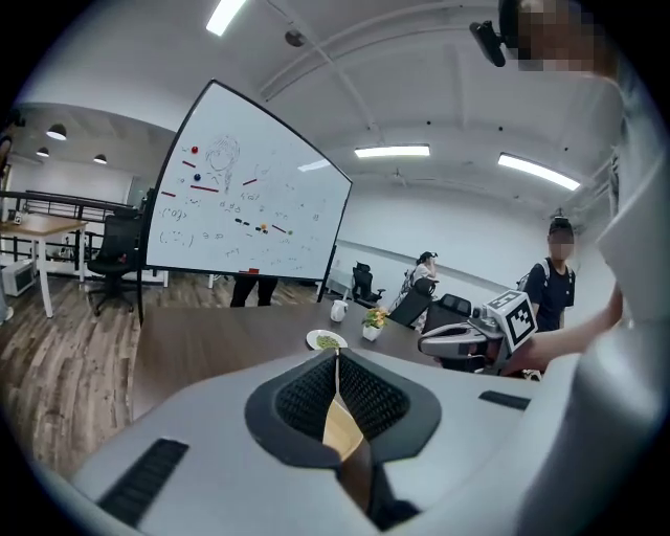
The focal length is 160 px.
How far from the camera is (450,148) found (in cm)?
192.2

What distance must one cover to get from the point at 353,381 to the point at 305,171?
1.109 meters

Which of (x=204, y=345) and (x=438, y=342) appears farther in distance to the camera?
(x=204, y=345)

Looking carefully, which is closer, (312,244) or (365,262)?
(312,244)

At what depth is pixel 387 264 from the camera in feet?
11.115

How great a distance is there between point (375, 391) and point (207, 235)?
858 mm

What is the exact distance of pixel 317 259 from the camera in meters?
1.243

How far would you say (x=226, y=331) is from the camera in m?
0.436

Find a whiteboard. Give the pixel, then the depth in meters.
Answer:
(245,199), 0.712 meters

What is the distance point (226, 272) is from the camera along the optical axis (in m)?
0.743

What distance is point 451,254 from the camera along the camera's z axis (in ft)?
8.684

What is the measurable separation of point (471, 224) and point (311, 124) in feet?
12.631

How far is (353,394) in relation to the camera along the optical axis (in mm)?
86

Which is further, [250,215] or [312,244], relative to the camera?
[312,244]

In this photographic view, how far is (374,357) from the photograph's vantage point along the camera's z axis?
0.096m

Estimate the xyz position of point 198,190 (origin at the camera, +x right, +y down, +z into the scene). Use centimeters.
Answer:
(-59.9, -35.0, 52.9)

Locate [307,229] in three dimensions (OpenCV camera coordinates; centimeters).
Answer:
(-18.4, -27.5, 108.3)

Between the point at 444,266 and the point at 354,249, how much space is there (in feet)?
6.781
